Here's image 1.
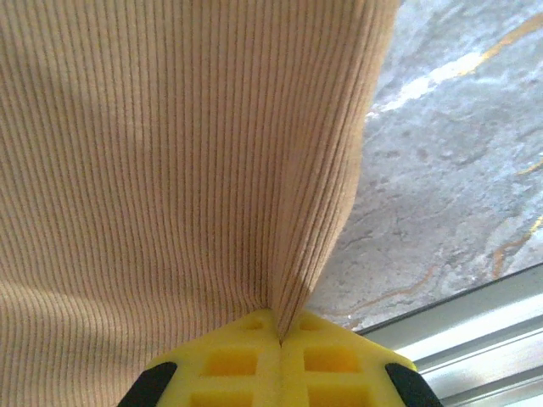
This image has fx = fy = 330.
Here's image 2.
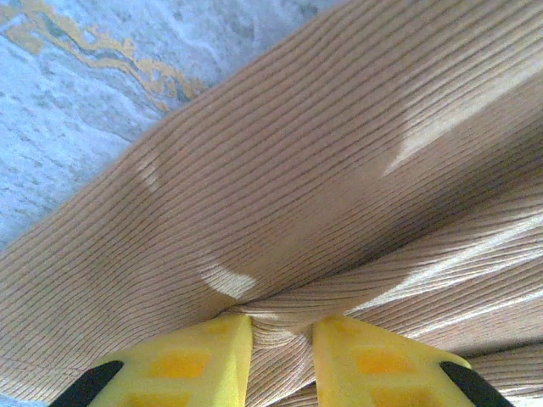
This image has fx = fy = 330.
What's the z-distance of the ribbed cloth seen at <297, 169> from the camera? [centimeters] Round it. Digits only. 7
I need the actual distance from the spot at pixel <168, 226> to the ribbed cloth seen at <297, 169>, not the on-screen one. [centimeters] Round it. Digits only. 3
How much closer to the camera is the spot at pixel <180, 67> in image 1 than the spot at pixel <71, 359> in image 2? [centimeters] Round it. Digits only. 3
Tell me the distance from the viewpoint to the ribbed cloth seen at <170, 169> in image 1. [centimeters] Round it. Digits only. 7
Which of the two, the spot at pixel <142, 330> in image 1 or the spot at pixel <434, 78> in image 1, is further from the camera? spot at pixel <142, 330> in image 1
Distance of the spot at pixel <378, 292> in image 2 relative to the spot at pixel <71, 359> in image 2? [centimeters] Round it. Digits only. 9
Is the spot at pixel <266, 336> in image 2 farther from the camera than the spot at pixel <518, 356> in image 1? no
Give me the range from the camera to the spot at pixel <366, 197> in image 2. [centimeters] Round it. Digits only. 7
